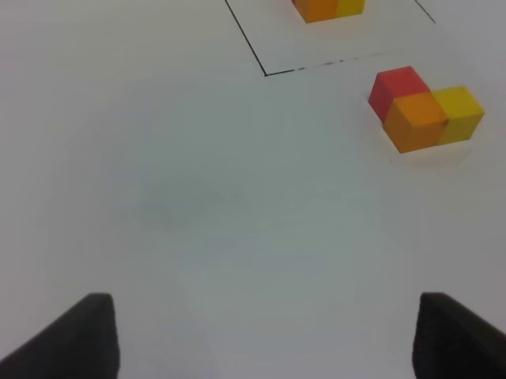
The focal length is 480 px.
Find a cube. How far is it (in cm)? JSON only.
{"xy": [415, 122], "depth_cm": 44.3}
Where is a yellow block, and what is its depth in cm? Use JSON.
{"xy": [464, 112], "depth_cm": 45.0}
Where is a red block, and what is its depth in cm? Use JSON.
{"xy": [399, 82], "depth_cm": 47.9}
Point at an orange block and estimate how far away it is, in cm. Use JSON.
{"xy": [322, 13], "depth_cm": 59.4}
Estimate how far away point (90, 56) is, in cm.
54.5
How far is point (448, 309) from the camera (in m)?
0.11
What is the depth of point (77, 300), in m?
0.37
